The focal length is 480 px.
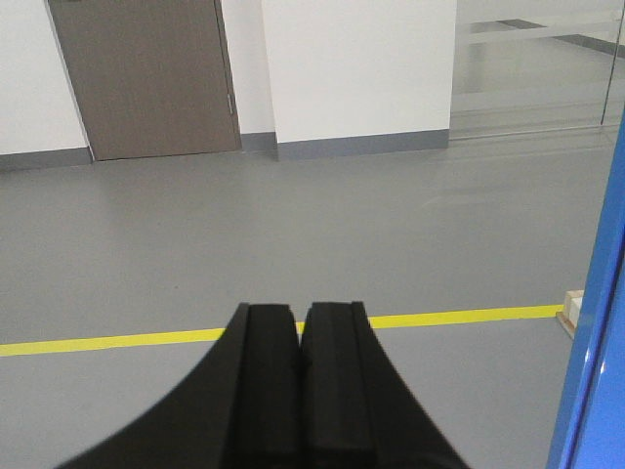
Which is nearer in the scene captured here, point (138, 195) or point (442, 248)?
point (442, 248)

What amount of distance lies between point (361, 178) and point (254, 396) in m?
2.305

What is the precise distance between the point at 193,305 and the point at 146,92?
161.7 centimetres

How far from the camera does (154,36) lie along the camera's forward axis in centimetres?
260.2

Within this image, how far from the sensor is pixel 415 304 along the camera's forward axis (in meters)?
1.469

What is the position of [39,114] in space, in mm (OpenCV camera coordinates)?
(-1470, -556, 2748)

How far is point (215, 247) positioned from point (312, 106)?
105.3 centimetres

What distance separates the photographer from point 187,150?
113.62 inches

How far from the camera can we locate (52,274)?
180.3 cm

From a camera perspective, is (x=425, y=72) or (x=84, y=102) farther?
(x=84, y=102)

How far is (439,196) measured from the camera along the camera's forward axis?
211.6 centimetres

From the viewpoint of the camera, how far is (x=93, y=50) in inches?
103.12

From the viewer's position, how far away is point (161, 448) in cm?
7.0

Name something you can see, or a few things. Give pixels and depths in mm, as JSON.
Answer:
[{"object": "brown door", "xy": [147, 78], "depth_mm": 2699}]

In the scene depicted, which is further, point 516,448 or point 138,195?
point 138,195

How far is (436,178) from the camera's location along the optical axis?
229.4cm

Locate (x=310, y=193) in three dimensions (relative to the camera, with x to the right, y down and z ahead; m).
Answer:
(0.048, -0.089, 2.246)

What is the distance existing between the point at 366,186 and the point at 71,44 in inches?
68.88
